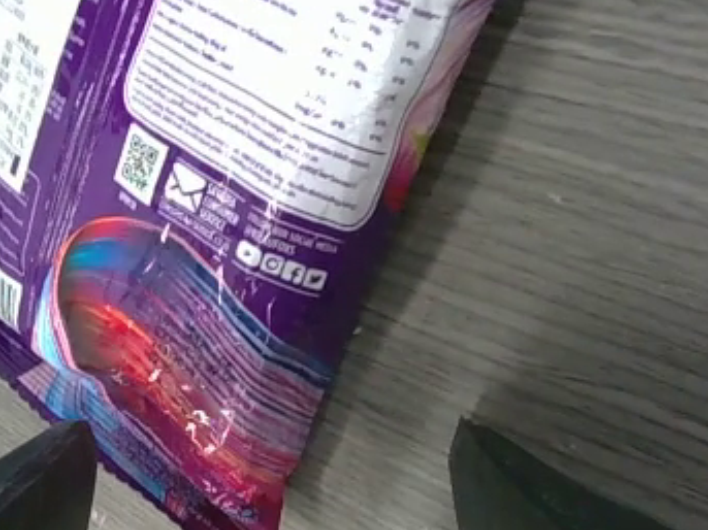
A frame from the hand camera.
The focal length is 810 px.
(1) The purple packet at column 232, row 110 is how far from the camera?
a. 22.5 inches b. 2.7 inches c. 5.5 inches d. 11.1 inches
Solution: c.
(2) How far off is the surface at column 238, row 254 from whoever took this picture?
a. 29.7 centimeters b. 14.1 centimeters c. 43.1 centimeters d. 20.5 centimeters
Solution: b.
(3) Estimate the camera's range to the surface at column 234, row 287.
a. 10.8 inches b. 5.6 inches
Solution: b.
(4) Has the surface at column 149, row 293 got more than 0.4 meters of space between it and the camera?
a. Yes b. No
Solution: b.
